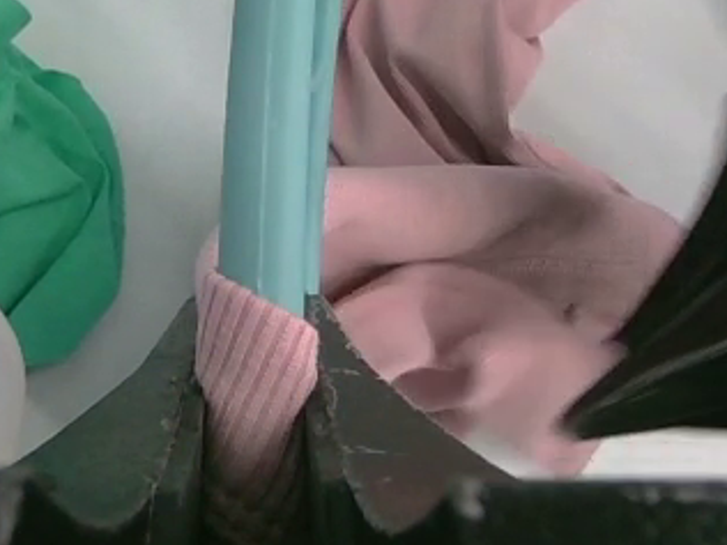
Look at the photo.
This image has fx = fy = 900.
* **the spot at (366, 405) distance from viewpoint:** 10 cm
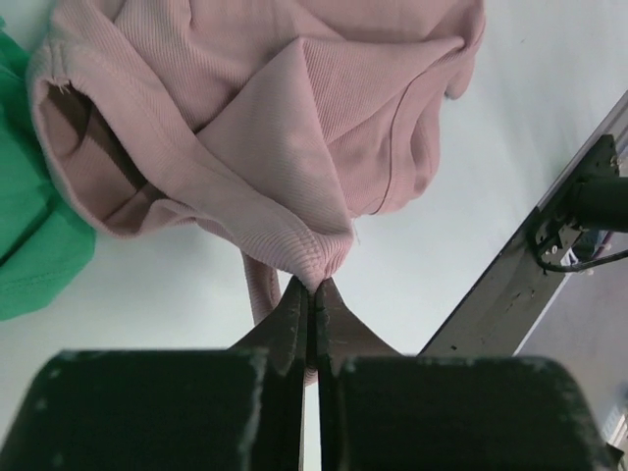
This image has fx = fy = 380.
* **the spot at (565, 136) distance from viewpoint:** 44 cm
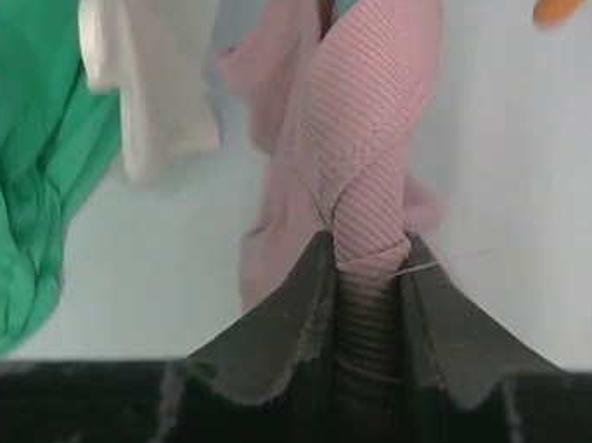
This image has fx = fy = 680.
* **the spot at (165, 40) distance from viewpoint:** 40 cm
